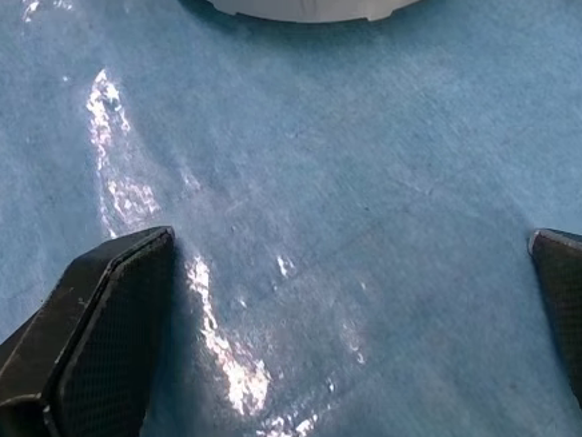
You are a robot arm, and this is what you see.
Query: Tell me whether the point at (374, 36) is closer to the camera than the point at (394, 436). Return JSON.
Result: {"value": false}
Query: Now find how far the point at (359, 163) is from the point at (394, 436). Answer in millimetres. Return JSON.
Result: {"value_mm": 55}
Query: In this picture, how far from the camera is the point at (417, 218)? Answer in millimetres. Return JSON.
Result: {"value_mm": 111}
Query: From this vantage point, how far off is the point at (239, 84)? Answer in millimetres. Return JSON.
Result: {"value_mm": 126}
Query: Find the distance between the point at (381, 42) and the camera. Answer in millimetres. Return JSON.
Result: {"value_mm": 129}
Query: Please report the distance between the lens and the point at (359, 163). Answer in millimetres. Return JSON.
Result: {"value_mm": 116}
Query: Is the point at (16, 150) out past 160mm from the camera? Return JSON.
Result: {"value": false}
